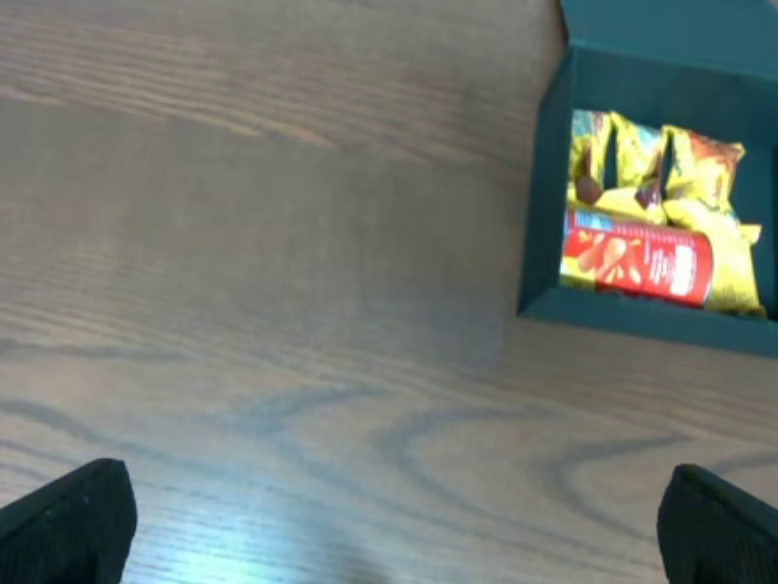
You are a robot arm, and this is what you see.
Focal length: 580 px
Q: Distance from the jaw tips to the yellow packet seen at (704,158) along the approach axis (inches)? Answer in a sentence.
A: The yellow packet seen at (704,158) lies ahead of the gripper tips, along the gripper axis, by 14.1 in.
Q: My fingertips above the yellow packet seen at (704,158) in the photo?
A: No.
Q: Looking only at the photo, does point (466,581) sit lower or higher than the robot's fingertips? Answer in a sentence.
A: Point (466,581) is lower in the photo.
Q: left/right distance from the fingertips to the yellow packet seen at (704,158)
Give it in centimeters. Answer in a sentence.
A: Compared with the fingertips, the yellow packet seen at (704,158) sits off to the side by 23.3 cm to the right.
